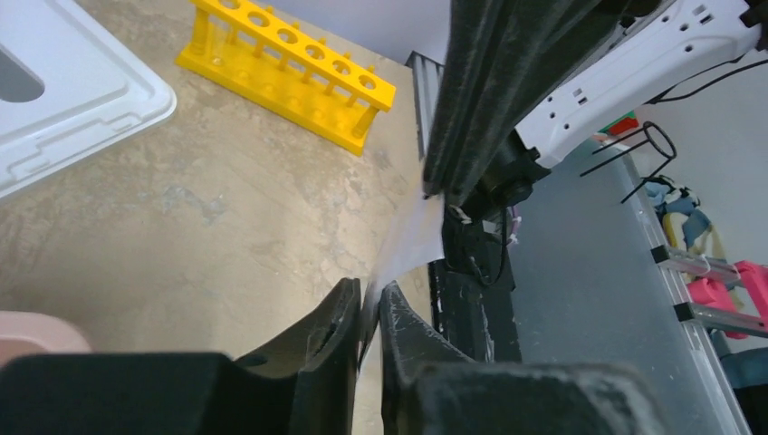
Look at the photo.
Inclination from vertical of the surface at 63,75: 89 deg
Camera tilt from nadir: 41 deg
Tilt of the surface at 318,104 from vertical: 90 deg
